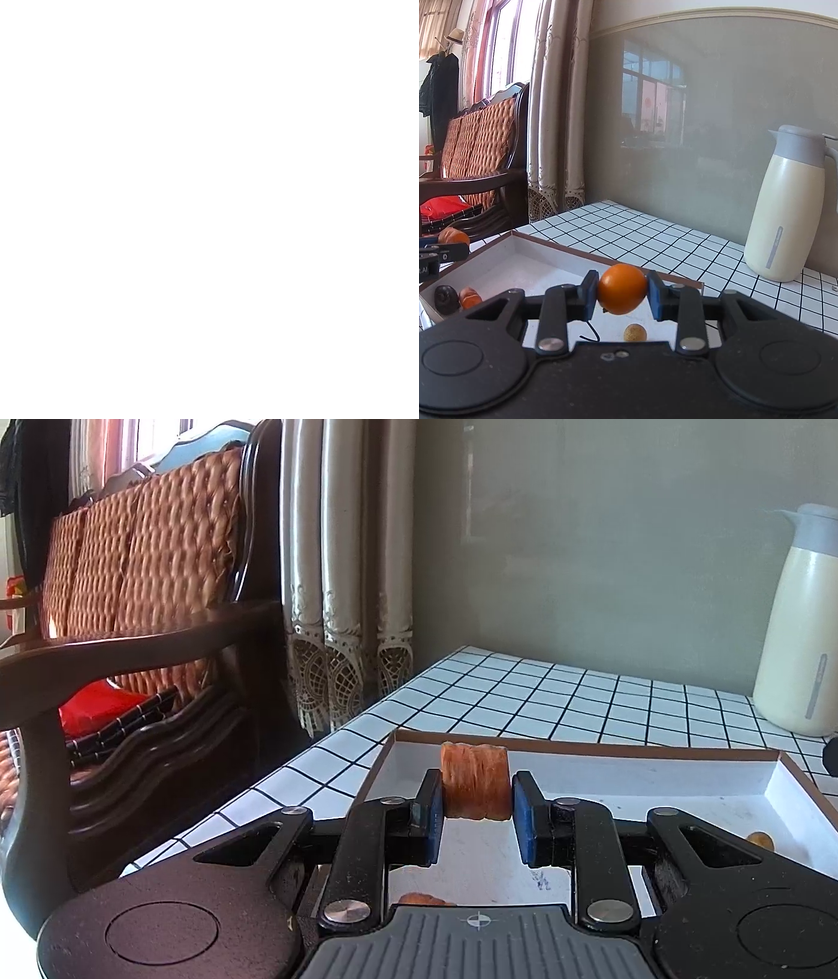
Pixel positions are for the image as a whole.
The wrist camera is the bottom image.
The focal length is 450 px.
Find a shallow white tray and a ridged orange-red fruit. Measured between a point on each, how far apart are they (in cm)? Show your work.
Shallow white tray: pixel (779, 769), depth ≈ 31.9 cm
Ridged orange-red fruit: pixel (474, 781), depth ≈ 14.0 cm
Offset in the image plane ≈ 26.5 cm
Depth offset = 31.9 - 14.0 = 17.9 cm
Total distance = sqrt(offset in the image plane^2 + depth offset^2) = sqrt(26.5^2 + 17.9^2) = 32.0 cm
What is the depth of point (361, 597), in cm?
64.4
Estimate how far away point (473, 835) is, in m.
0.298
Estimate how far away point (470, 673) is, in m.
0.599
